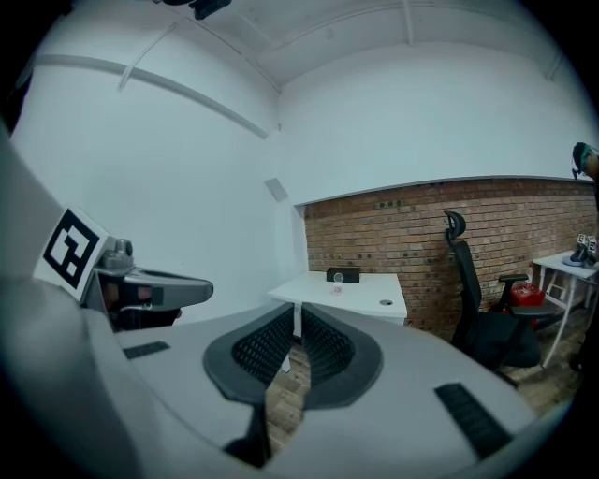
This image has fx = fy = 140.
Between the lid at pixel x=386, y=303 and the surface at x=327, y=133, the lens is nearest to the lid at pixel x=386, y=303.
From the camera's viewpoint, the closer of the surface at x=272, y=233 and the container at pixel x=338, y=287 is the container at pixel x=338, y=287.
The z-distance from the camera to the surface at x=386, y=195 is 1012 millimeters.
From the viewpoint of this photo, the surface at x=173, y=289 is 104 millimeters away.
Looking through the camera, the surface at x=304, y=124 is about 1187 millimeters away.
